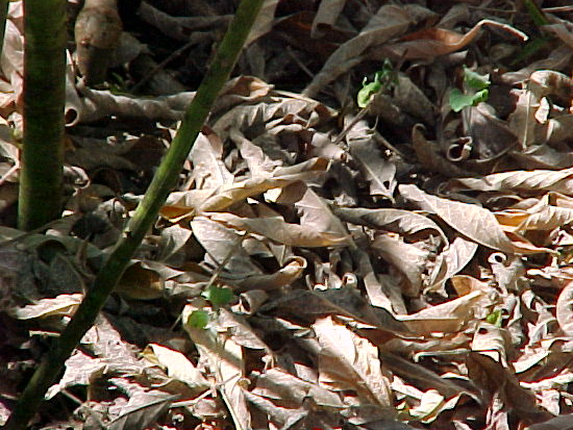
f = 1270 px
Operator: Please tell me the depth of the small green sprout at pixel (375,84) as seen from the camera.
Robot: Roughly 110.8 cm.
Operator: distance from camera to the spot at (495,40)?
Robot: Roughly 120.2 cm.
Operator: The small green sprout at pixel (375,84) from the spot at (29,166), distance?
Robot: Roughly 32.5 cm.
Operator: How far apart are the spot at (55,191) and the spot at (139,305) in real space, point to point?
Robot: Roughly 10.7 cm.
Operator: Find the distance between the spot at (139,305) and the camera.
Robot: Roughly 96.6 cm.
